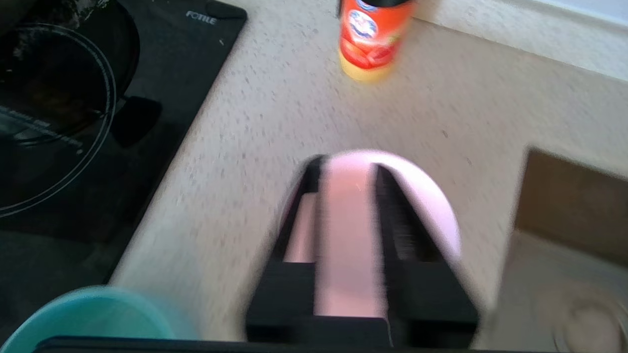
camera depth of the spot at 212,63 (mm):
297
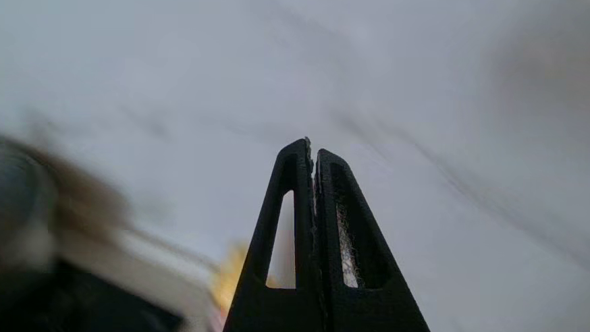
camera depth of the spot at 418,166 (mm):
414
